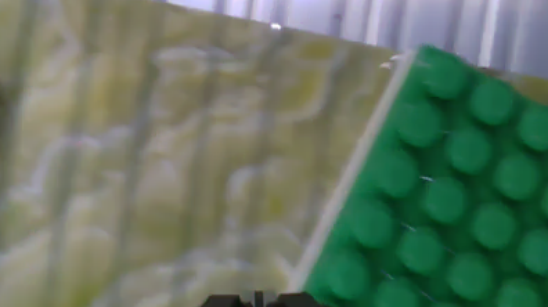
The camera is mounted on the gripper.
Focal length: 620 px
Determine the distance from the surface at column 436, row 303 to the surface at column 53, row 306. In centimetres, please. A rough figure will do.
About 24 cm.
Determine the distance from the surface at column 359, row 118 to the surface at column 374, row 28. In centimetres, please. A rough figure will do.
About 6 cm.
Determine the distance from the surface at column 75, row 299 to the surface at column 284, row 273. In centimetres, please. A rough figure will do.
About 14 cm.
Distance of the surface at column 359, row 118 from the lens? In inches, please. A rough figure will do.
About 16 in.
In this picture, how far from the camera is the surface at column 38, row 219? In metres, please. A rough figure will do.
About 0.40 m.
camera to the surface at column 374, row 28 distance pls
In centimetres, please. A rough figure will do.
About 42 cm.
